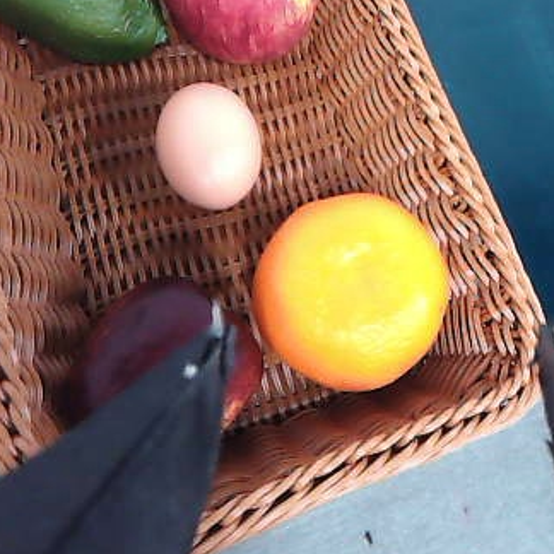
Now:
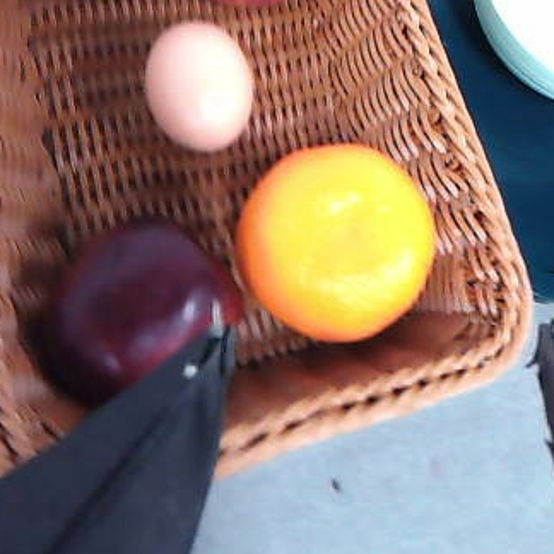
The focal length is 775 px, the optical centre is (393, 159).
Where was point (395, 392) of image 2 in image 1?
[420, 439]
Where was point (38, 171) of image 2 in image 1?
[57, 239]
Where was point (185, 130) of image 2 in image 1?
[198, 190]
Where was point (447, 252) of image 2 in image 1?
[461, 293]
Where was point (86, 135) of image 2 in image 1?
[102, 200]
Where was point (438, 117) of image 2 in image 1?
[443, 160]
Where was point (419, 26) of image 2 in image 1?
[419, 72]
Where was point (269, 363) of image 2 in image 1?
[293, 417]
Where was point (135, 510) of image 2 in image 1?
on the gripper
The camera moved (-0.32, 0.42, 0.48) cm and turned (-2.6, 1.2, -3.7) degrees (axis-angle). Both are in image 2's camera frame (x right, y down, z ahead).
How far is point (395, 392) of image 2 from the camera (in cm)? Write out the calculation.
In image 1: (420, 439)
Lens distortion: small
Corrected for the turn = (420, 439) rotated by (2.6, -1.2, 3.7) degrees = (387, 400)
Disparity in x = 387 - 395 = -8 px, too small to triangulate
Depth ~ 28.4 cm
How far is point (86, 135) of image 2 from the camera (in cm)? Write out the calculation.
In image 1: (102, 200)
Lens distortion: small
Corrected for the turn = (102, 200) rotated by (2.6, -1.2, 3.7) degrees = (83, 145)
Disparity in y = 145 - 135 = 10 px
Pixels from centre = 145 - 159 = -14 px
Depth = (focal length * move down - pixels from centre * move ahead) / disparity = (775 * 0.42 - (-14) * 0.48) / 10 = (325.5 - (-6.72)) / 10 = 332.22 / 10 = 33.2 cm
